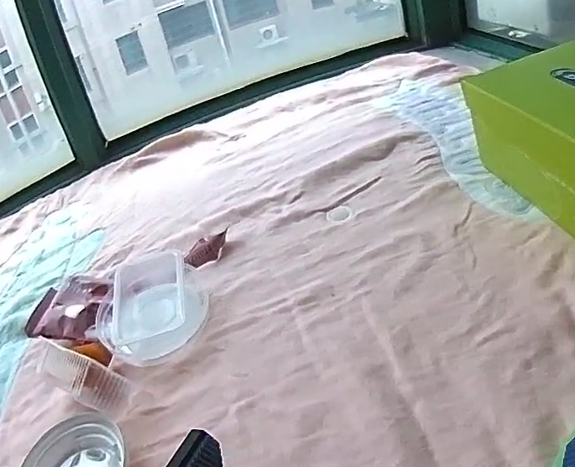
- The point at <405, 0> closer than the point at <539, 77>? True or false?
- False
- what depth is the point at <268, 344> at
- ~347 millimeters
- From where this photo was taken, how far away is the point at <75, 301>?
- ~434 millimeters
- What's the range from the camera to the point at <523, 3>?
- ~940 millimeters
